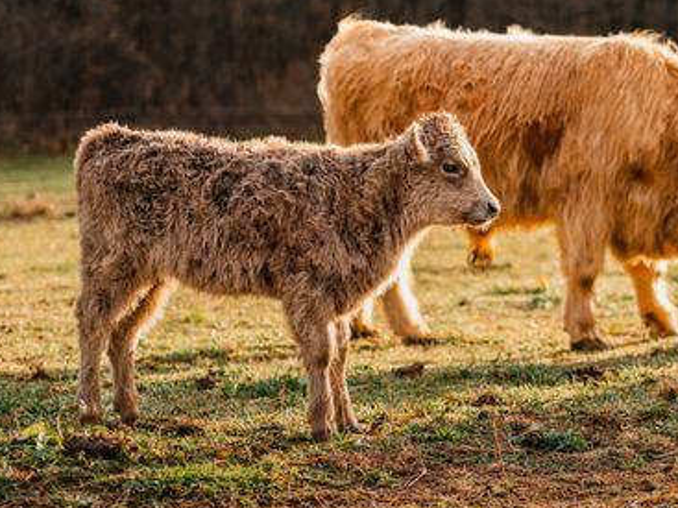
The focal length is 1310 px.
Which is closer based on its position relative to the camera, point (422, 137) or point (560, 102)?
point (422, 137)

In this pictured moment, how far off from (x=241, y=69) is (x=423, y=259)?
2276 cm

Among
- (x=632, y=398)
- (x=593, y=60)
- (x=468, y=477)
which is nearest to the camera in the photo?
(x=468, y=477)

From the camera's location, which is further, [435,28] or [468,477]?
[435,28]

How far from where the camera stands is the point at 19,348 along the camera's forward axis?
1098 centimetres

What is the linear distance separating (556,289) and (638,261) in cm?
290

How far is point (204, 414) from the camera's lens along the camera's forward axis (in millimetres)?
8319

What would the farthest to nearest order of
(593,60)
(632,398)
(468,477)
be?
(593,60) → (632,398) → (468,477)

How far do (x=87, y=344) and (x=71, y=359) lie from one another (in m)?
2.79

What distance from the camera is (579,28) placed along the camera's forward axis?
39627 millimetres

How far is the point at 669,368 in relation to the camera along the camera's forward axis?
9.68 metres

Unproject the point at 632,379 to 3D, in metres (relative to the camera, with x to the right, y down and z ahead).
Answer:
(2.10, 0.90, 9.27)

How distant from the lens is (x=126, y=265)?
7654 mm

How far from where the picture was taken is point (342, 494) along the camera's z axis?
6484 mm

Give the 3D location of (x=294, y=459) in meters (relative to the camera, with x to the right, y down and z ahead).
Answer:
(-0.23, 1.09, 7.02)

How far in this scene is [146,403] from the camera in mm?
8613

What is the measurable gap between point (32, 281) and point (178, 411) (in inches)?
275

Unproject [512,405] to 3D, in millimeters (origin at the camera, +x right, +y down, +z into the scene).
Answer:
(1121, 978, 8422)

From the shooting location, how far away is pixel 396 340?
11.4 meters

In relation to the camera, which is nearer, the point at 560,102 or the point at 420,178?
the point at 420,178

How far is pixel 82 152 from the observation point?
7.86 metres

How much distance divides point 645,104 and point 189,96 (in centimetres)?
2771

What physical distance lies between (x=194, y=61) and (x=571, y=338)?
1115 inches
